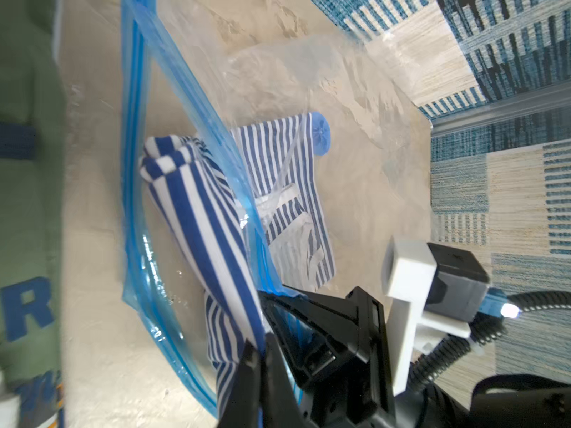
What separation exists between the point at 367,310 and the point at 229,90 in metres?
0.231

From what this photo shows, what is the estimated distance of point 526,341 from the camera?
0.532 metres

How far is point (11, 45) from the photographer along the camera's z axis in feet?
0.363

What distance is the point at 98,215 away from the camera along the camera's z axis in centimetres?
15.7

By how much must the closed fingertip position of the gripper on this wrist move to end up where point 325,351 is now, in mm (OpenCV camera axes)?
(38, 47, 87)

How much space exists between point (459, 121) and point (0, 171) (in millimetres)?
806

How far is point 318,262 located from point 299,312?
0.136 m

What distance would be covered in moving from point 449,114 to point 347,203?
466 millimetres

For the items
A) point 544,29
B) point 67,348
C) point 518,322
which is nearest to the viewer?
point 67,348

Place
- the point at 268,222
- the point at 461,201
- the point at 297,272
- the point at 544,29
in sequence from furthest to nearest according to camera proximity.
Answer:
the point at 461,201, the point at 544,29, the point at 297,272, the point at 268,222

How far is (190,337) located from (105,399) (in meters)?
0.065

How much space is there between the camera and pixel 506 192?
1.898ft

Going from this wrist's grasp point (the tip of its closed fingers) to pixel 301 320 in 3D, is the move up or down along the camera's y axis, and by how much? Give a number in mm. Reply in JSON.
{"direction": "down", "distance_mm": 28}

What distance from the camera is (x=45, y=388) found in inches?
4.92

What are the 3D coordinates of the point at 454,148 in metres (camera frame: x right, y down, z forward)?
(0.431, -0.160, 0.657)

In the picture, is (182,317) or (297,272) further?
(297,272)

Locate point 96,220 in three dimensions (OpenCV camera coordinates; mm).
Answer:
(-134, 5, 156)

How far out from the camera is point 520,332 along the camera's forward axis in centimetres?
53.8

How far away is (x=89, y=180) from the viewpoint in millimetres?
154

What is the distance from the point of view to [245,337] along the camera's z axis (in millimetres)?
78

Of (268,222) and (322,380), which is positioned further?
(268,222)

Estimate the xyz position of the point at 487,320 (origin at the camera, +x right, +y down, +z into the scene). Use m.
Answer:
(0.115, 0.057, 0.152)

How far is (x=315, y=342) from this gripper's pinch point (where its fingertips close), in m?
0.113

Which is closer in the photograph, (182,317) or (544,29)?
(182,317)

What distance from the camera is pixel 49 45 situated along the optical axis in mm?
129

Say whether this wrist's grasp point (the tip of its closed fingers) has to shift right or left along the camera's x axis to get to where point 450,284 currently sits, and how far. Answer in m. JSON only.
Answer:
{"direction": "right", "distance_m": 0.100}

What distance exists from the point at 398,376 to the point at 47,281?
0.222 meters
